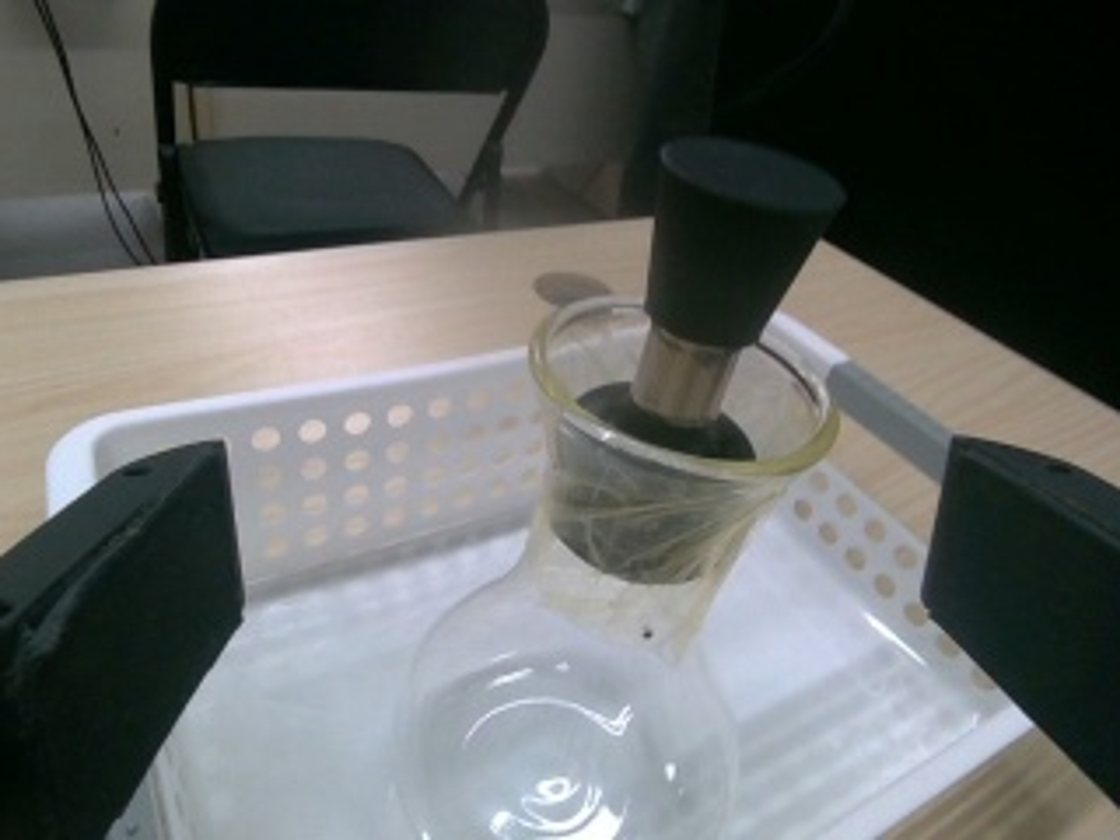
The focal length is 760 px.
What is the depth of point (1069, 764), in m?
0.25
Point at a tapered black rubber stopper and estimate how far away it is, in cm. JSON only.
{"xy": [747, 201], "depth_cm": 10.1}
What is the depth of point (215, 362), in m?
0.36
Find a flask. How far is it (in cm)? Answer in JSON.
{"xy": [586, 631], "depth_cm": 14.9}
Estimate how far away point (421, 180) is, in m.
1.13
